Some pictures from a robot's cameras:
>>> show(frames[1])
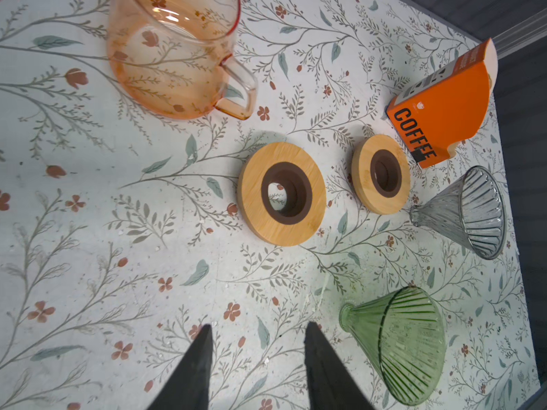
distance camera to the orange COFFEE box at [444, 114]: 32.5 centimetres
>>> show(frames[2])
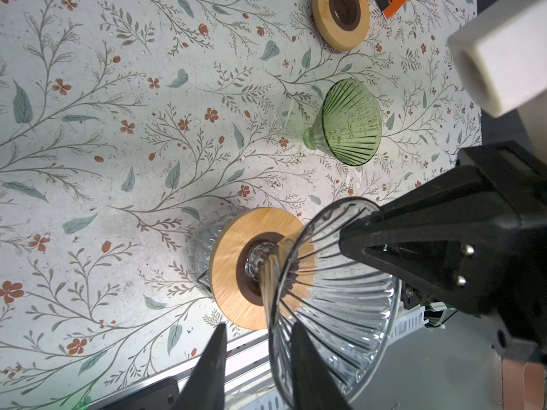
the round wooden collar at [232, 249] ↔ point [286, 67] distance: 26.2 centimetres
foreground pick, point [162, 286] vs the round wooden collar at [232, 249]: the round wooden collar at [232, 249]
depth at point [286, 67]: 32.6 centimetres
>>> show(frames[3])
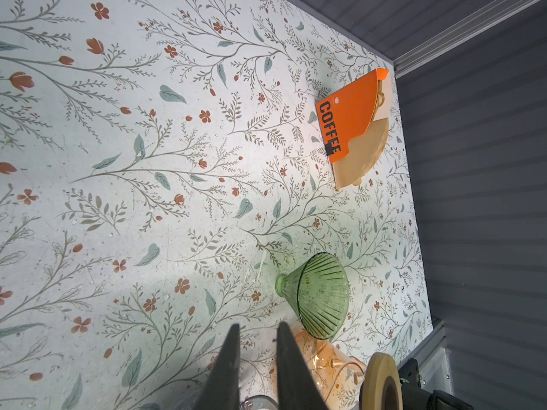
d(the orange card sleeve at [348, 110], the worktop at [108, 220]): 38.0 centimetres
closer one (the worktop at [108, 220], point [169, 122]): the worktop at [108, 220]
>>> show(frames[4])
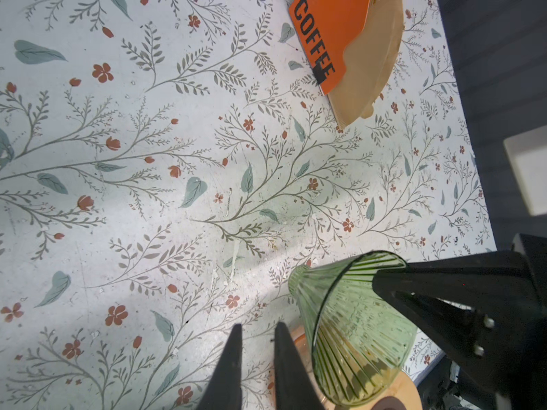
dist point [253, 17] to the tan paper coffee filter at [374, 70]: 15.3 centimetres
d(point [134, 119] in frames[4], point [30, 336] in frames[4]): 18.1 centimetres
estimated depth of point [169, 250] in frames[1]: 20.0 centimetres
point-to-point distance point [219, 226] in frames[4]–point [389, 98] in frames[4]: 33.5 centimetres
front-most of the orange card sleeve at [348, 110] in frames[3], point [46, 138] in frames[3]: point [46, 138] in frames[3]
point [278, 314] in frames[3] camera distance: 33.7 centimetres
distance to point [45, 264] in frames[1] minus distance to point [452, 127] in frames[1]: -17.2 centimetres
